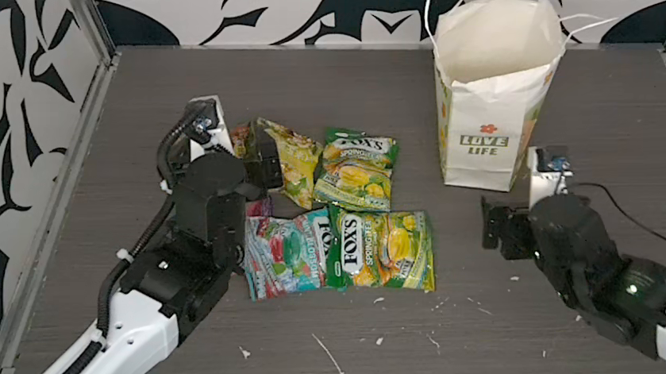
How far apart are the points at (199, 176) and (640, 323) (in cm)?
44.0
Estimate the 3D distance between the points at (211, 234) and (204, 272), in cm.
3.8
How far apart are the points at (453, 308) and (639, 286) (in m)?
0.359
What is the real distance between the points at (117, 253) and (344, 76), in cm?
69.7
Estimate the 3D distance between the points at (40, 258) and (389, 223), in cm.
58.1
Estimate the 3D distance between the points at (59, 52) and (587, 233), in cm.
95.8
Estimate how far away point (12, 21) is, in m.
0.969
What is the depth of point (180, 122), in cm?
52.0
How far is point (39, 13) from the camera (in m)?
1.045
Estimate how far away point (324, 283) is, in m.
0.890
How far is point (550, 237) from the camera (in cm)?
61.4
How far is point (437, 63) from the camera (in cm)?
87.4
